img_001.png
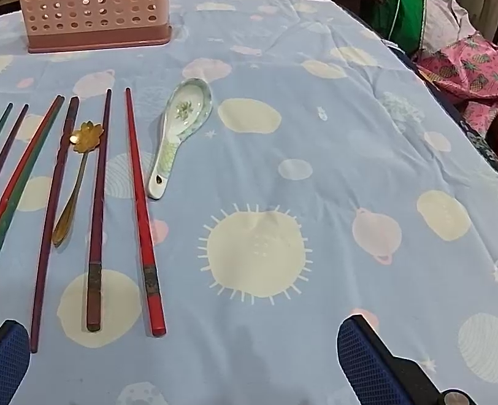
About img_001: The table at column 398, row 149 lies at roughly 30.4 cm from the camera.
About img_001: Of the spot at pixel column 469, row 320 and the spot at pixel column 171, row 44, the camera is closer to the spot at pixel column 469, row 320.
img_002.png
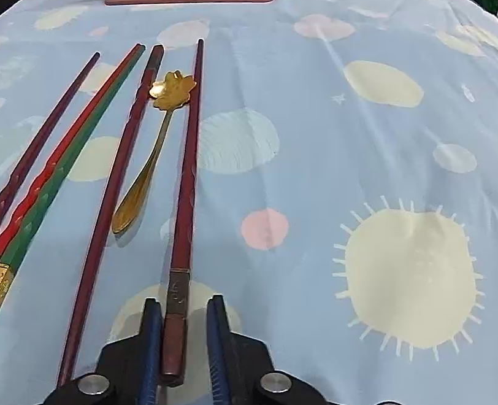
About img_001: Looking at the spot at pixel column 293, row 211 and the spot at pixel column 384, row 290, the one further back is the spot at pixel column 293, row 211.
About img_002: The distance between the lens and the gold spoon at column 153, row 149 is 18.5 cm.
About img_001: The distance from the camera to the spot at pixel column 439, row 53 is 86.5 cm.
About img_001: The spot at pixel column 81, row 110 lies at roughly 30.9 cm from the camera.
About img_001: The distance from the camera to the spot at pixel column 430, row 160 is 29.7 cm.
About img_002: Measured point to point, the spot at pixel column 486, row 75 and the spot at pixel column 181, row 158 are 24.7 cm apart.
